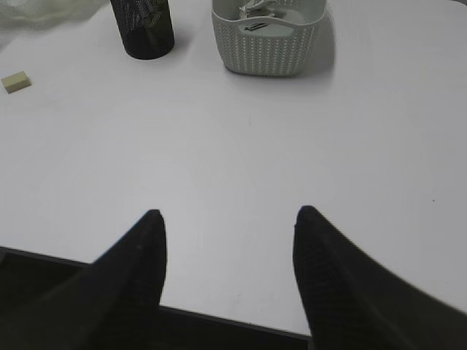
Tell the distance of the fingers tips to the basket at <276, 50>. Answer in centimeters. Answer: 37.7
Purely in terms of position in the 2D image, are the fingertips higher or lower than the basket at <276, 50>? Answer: lower
